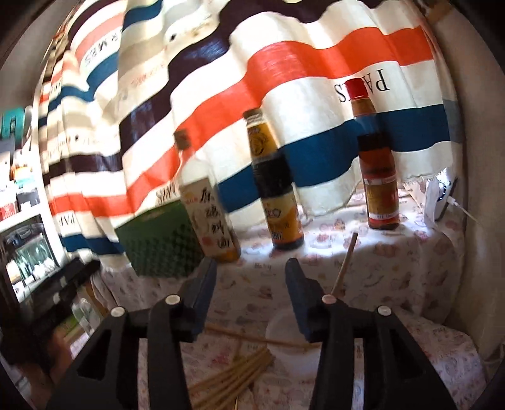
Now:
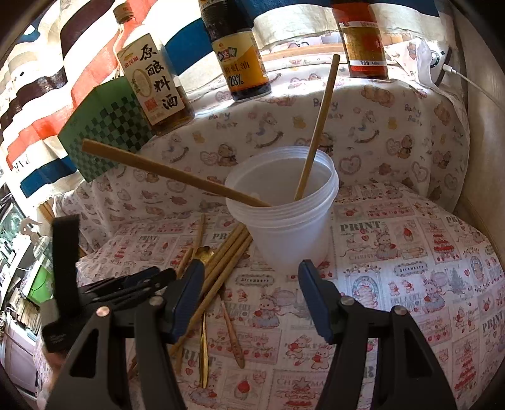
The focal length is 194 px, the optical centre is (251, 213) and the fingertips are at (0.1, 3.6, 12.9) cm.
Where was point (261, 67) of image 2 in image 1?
[298, 225]
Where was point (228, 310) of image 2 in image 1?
[255, 398]
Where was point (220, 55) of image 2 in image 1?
[266, 212]
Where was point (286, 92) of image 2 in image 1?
[315, 250]
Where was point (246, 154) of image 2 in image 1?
[281, 294]
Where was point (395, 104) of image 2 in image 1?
[399, 254]
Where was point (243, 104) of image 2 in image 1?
[281, 257]
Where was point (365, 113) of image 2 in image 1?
[374, 265]
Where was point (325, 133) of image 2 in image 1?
[341, 283]
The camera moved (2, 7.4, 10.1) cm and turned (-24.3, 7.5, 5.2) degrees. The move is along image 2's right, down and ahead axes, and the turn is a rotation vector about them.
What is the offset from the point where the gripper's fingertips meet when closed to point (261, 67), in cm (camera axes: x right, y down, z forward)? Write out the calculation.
In image 1: (298, 225)
Lens distortion: too large to triangulate
Estimated depth ≈ 20.5 cm
Right of the camera ≈ 1.4 cm
Down from the camera ≈ -19.5 cm
From the fingertips = (right, down, depth) - fingertips = (1.4, -19.5, 20.5) - (0.1, 3.6, 12.9) = (1.3, -23.1, 7.6) cm
Is that point where the fingertips would close? no
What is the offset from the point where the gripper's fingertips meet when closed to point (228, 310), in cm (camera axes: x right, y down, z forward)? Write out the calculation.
In image 1: (255, 398)
Lens distortion: too large to triangulate
Estimated depth ≈ 18.4 cm
Right of the camera ≈ -2.4 cm
Down from the camera ≈ 10.2 cm
From the fingertips = (right, down, depth) - fingertips = (-2.4, 10.2, 18.4) - (0.1, 3.6, 12.9) = (-2.5, 6.6, 5.5) cm
Is that point where the fingertips would close? no
